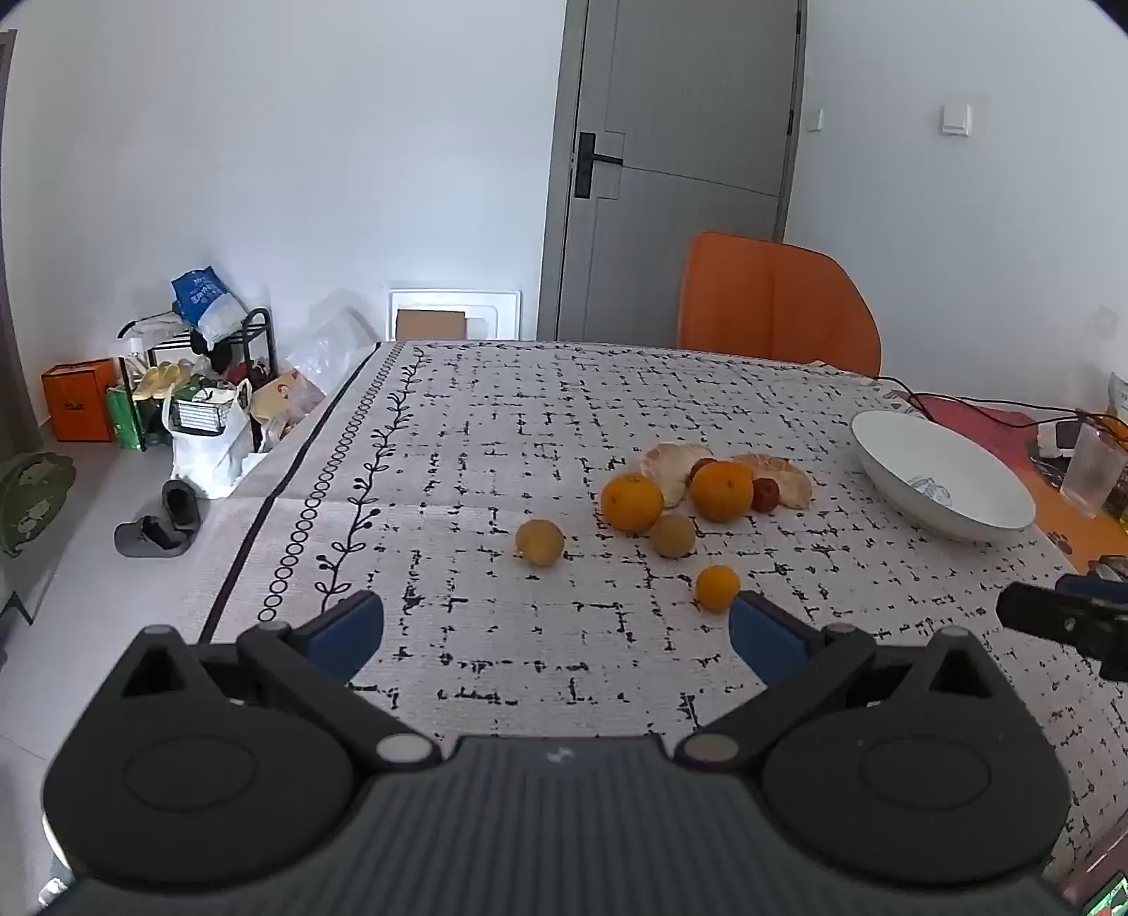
Input: In this wrist-camera shot, is the white plate @ column 942, row 478 to the right or the left of the small brown-yellow fruit @ column 538, row 539?
Output: Right.
Input: Is the small brown-yellow fruit @ column 538, row 539 narrower than 1 centimetre or not? (Y/N)
Output: N.
Input: Seen from the camera, does the small brown-yellow fruit @ column 538, row 539 have to move closer or farther to get over to the white plate @ column 942, row 478?
Output: Farther.
